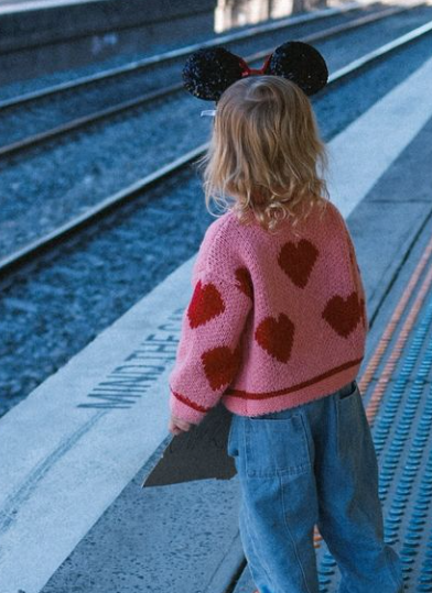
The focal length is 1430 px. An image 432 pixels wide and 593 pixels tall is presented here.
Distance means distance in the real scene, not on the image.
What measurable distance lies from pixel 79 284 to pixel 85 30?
46.4 ft

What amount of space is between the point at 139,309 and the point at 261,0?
2421 centimetres

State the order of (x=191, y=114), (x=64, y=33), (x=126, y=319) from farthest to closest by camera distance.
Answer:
(x=64, y=33) > (x=191, y=114) > (x=126, y=319)

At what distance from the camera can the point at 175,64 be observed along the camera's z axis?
69.5 feet

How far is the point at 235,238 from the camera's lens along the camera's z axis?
2923 mm

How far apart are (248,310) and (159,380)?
2.87 metres

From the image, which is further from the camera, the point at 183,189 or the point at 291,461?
the point at 183,189

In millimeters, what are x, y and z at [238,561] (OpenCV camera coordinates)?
(61, 714, 3841)

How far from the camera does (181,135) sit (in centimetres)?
1420

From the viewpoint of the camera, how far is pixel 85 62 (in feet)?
71.1

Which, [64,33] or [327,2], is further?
[327,2]

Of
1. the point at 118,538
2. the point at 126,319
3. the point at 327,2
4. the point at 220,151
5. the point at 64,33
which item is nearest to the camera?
the point at 220,151

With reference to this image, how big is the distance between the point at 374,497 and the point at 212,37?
2384 cm

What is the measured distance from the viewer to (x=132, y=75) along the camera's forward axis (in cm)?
1948

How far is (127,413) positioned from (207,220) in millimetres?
4673

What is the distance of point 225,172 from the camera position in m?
2.90

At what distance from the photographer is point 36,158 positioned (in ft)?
40.6

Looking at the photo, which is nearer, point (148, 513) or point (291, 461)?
point (291, 461)

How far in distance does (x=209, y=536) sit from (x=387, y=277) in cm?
309

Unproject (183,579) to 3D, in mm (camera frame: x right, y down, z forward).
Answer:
(-86, 748, 3774)

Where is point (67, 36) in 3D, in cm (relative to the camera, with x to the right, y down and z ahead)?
(-218, -382, 2094)

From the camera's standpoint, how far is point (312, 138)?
9.57 ft

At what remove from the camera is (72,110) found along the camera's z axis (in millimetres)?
15750
